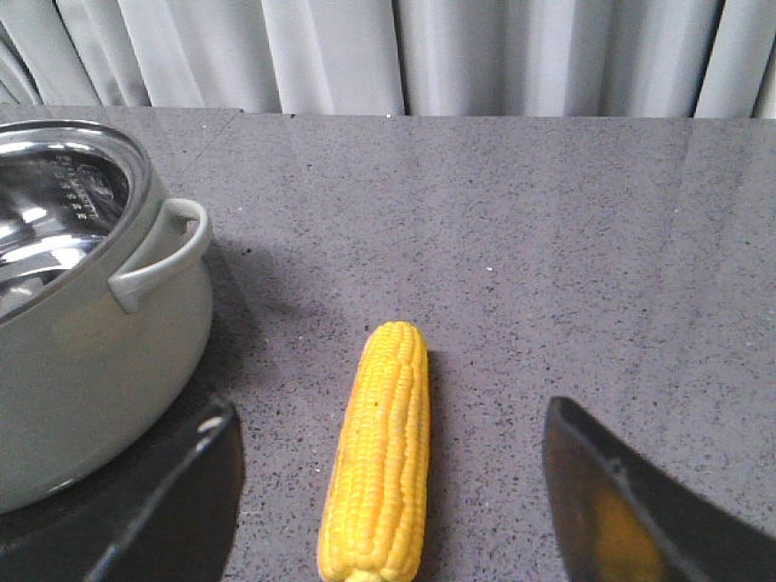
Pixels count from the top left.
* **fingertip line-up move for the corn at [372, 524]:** Left by 0.3 inches; down by 4.9 inches.
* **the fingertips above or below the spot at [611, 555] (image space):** Above.
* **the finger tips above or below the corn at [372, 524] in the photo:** Above.
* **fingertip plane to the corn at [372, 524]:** 4.4 inches.
